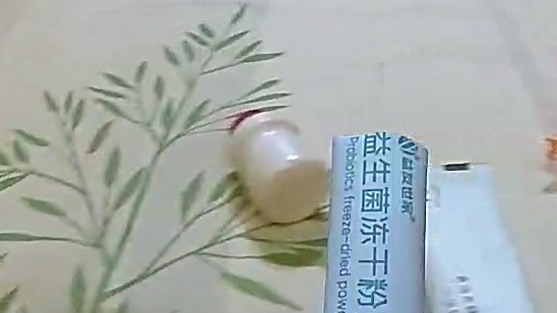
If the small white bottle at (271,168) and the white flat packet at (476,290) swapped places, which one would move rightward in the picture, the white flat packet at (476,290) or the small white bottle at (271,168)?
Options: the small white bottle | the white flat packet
the small white bottle
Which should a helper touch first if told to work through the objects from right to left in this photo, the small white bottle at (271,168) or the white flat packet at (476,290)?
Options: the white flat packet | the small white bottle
the white flat packet
